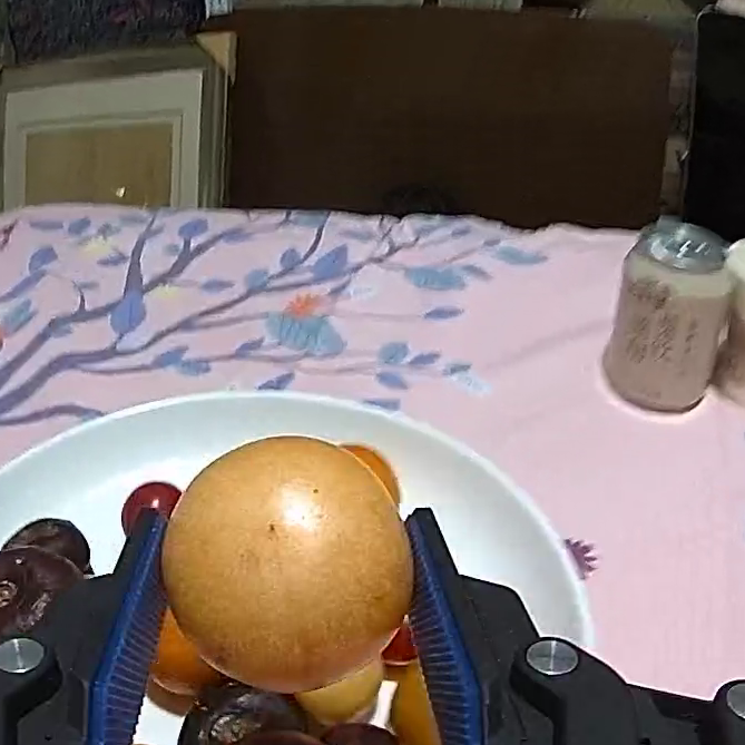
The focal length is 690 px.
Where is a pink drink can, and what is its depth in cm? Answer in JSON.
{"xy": [669, 320], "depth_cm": 31.9}
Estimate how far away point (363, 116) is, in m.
1.22
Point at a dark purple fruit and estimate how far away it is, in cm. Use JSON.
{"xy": [16, 592], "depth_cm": 17.2}
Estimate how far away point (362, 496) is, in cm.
10.8
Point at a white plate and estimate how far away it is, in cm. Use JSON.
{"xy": [519, 554], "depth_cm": 24.6}
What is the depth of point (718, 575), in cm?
24.5
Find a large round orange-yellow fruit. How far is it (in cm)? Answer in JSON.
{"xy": [291, 565], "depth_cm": 10.1}
